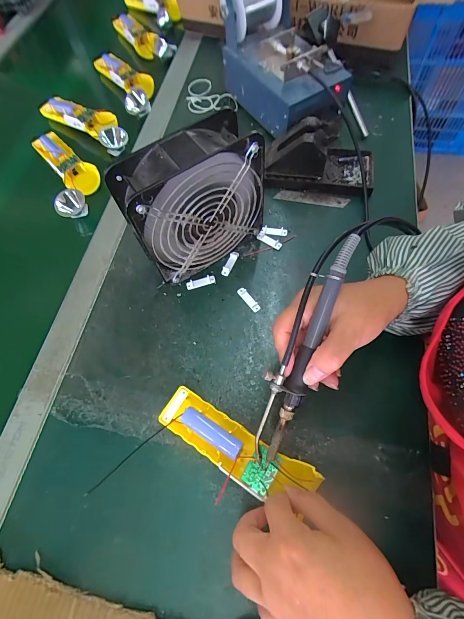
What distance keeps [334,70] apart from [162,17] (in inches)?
18.75

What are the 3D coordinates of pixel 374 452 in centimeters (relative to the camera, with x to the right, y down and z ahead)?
(14.1, 14.1, 29.7)

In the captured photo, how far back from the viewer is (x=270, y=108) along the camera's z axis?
474 millimetres

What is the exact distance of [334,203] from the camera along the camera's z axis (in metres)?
0.430

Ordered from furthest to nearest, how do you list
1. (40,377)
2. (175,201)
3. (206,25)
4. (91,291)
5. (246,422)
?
(206,25)
(91,291)
(40,377)
(246,422)
(175,201)

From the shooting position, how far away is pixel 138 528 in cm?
28.5

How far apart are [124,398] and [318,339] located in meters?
0.222

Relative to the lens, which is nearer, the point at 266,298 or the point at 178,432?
the point at 178,432

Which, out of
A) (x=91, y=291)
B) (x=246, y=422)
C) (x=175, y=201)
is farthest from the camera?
(x=91, y=291)

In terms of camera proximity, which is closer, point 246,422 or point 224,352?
point 246,422

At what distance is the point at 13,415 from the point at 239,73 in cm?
57.5

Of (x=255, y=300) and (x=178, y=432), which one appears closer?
(x=178, y=432)

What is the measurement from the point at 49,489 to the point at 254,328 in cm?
26.8

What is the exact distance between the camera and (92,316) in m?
0.376

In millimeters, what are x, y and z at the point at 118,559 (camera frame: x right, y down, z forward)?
(-104, 228, 275)

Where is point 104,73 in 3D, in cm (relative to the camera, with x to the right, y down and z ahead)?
(-25.5, -47.1, 60.2)

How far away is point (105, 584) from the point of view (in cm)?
26.8

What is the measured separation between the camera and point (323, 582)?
18.3 centimetres

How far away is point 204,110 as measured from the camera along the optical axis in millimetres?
542

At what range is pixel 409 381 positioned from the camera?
316mm

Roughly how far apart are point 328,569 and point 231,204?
0.314 meters

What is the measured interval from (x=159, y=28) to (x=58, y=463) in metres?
0.914

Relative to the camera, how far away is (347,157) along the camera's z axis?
451 mm
